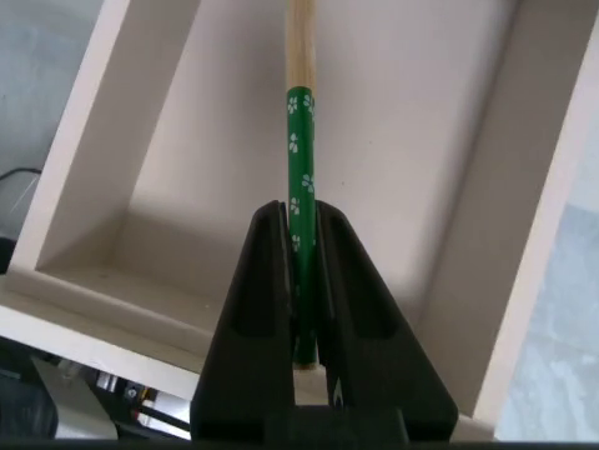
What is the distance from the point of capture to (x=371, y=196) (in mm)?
428

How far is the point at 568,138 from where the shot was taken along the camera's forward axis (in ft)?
0.992

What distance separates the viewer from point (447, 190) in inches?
17.08

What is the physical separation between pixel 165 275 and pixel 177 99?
18.7 cm

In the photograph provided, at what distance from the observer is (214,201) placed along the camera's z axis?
1.382 ft

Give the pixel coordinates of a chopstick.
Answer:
(300,125)

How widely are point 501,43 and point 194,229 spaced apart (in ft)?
1.219

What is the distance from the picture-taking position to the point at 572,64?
315 mm

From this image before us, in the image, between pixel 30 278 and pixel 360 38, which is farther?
pixel 360 38

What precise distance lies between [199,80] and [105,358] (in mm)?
298

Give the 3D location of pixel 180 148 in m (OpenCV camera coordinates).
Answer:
(-0.127, -0.081, 0.421)

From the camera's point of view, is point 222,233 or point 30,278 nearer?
point 30,278

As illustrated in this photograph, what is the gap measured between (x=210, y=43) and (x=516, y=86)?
0.996 ft

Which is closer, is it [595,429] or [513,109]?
[513,109]

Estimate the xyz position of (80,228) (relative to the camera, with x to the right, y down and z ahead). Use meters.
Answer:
(-0.186, 0.003, 0.329)

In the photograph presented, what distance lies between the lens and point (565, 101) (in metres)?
0.309

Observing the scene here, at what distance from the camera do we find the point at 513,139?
0.362 metres

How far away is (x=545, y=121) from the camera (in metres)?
0.324
